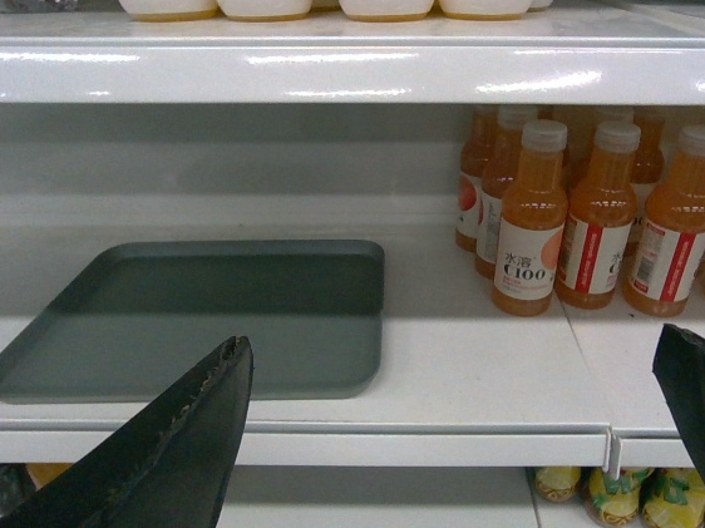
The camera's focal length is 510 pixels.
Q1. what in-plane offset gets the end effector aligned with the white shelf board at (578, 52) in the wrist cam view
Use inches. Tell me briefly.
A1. 2.9 in right and 0.9 in up.

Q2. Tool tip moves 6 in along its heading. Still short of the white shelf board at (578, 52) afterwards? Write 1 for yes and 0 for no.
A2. 1

